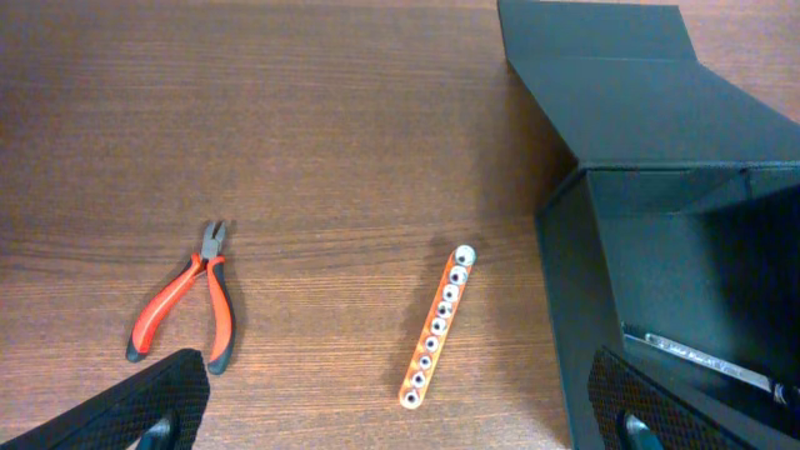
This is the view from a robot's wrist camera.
Input: Side offset from my fingertips to the red-handled pliers? (in centimeters) Return JSON. Use signs: + is right.
Output: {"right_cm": -14.2}
Input: remaining gripper advance to the red-handled pliers? (in centimeters) Return JSON.
Output: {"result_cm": 18.4}
